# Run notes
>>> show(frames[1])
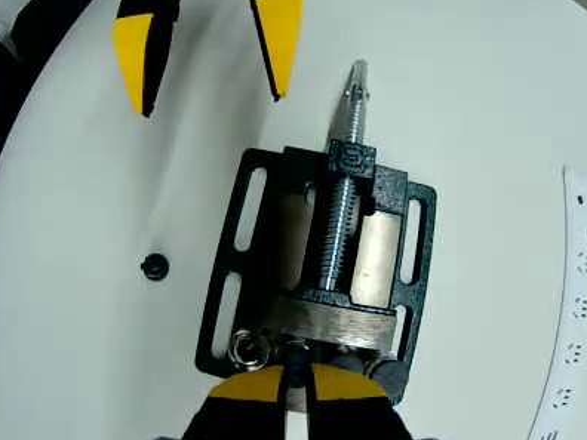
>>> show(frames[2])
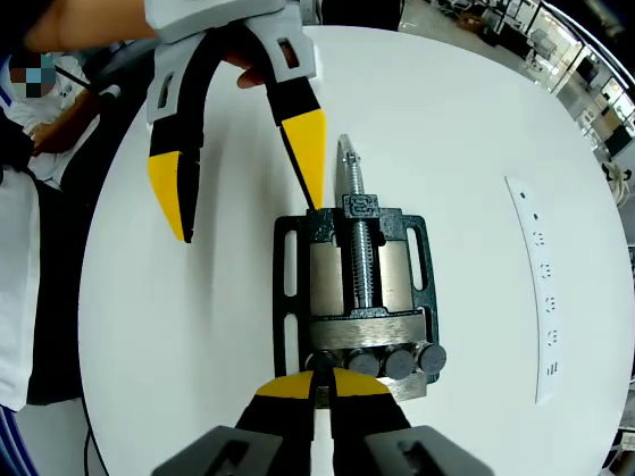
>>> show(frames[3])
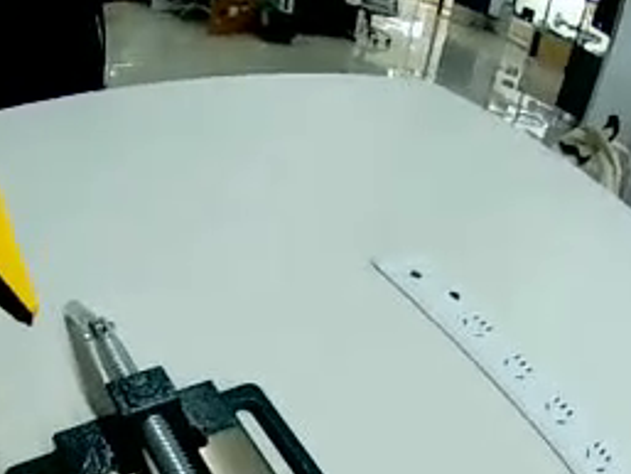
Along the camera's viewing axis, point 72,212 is 37.6 centimetres out.
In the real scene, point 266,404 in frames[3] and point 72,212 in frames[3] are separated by 23.2 centimetres, point to point.
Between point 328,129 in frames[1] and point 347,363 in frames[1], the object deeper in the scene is point 328,129 in frames[1].
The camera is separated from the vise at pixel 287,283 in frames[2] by 19.7 centimetres.
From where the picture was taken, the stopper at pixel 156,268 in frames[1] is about 19.2 centimetres away.
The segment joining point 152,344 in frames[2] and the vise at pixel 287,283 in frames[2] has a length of 15.2 centimetres.
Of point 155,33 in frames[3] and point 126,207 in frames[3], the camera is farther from point 155,33 in frames[3].
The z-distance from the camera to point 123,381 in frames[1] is 18.0 centimetres.
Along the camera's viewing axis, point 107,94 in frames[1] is 23.2 centimetres out.
